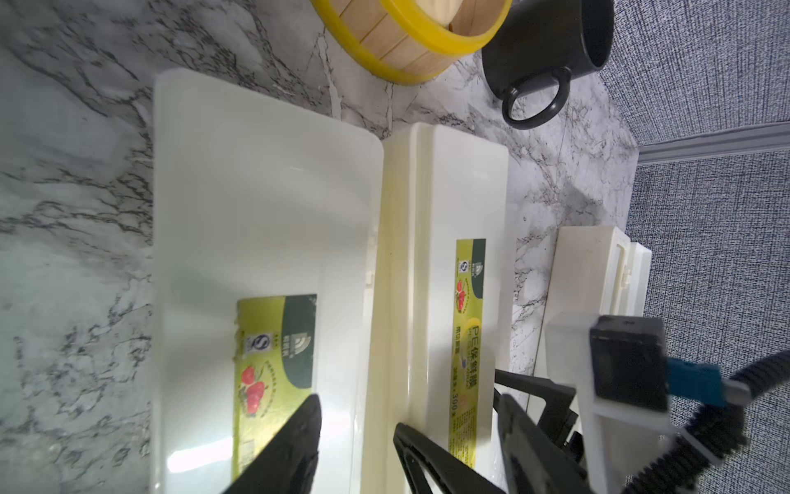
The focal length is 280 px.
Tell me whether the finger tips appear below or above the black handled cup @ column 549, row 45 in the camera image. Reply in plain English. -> In the camera image, the finger tips are below the black handled cup @ column 549, row 45.
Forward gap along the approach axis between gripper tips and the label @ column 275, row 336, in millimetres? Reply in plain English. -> Measured along the approach axis, the fingertips are short of the label @ column 275, row 336 by 21 millimetres.
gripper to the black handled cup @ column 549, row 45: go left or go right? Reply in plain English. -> To line up with the black handled cup @ column 549, row 45, the gripper must shift right.
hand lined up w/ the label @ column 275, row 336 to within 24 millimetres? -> no
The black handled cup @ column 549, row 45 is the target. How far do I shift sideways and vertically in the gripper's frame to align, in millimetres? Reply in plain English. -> The sideways and vertical offset from the gripper's axis to the black handled cup @ column 549, row 45 is 128 millimetres right and 131 millimetres up.
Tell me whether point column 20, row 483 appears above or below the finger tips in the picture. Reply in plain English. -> In the picture, point column 20, row 483 is below the finger tips.
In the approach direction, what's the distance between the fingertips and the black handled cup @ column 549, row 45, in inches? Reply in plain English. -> Ignoring sideways offset, the black handled cup @ column 549, row 45 is ahead of the fingertips along the gripper's pointing direction by 9.1 inches.
